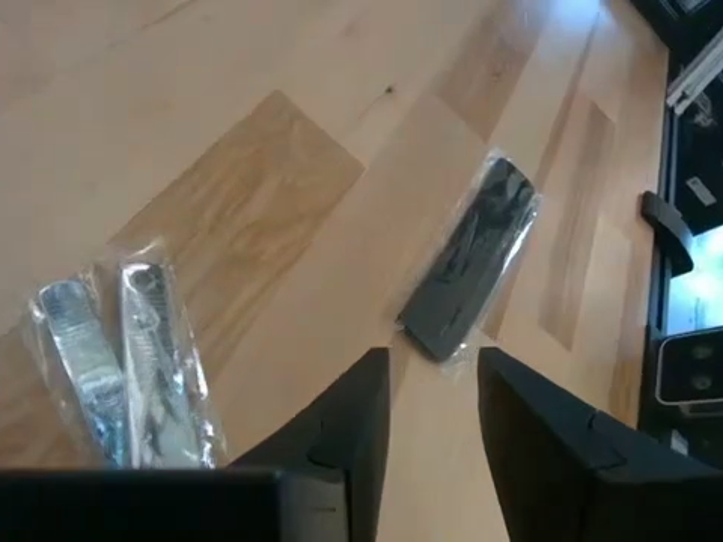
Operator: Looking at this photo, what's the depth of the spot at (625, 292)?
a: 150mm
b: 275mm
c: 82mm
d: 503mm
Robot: b
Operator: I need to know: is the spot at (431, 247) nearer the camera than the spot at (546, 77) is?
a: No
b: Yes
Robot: b
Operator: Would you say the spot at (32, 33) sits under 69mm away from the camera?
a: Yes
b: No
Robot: b
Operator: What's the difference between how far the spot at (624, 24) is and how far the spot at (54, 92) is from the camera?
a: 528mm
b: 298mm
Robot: b
